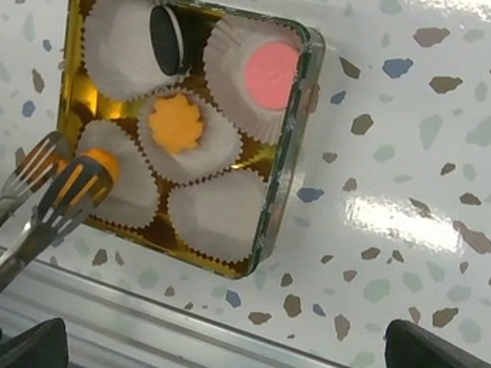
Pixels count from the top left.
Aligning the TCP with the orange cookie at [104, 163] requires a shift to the left.
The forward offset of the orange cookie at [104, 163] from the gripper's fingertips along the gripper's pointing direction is 21.8 centimeters.
